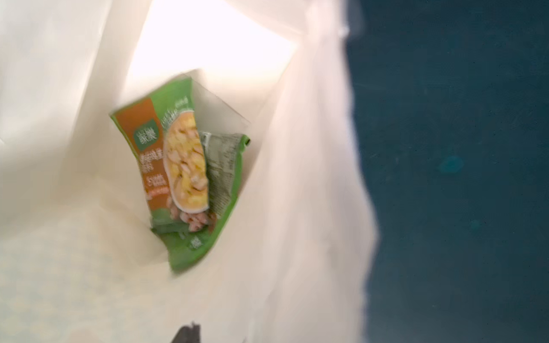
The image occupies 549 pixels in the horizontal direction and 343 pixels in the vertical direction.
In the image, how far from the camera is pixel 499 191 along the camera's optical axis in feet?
0.931

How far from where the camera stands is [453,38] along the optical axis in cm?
30.5

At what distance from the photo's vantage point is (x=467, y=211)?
28.7cm

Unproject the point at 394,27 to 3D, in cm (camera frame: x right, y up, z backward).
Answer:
(11.8, 13.5, -31.8)

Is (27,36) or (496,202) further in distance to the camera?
(496,202)

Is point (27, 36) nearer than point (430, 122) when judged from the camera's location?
Yes

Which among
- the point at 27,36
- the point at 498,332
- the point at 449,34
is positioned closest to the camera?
the point at 27,36

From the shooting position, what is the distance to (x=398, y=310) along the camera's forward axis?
0.292 meters

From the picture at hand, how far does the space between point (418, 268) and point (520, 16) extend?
0.228 meters

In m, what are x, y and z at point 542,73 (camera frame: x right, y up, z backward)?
(0.227, 0.077, -0.287)

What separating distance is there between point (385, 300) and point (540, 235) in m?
0.134

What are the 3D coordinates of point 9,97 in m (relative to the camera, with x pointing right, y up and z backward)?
(-0.164, 0.043, -0.158)

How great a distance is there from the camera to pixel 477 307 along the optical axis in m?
0.279

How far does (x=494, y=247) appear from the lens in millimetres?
280

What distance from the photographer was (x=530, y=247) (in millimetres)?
275

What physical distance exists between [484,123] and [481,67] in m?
0.049

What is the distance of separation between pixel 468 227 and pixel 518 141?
0.081 meters

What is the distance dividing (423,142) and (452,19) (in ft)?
0.366

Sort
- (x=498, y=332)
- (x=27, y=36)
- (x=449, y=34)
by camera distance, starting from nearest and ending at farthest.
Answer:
(x=27, y=36), (x=498, y=332), (x=449, y=34)

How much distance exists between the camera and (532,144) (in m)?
0.282

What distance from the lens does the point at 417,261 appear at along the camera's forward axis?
292 mm

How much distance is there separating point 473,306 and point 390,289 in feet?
0.218

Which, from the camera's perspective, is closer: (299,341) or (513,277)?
(299,341)
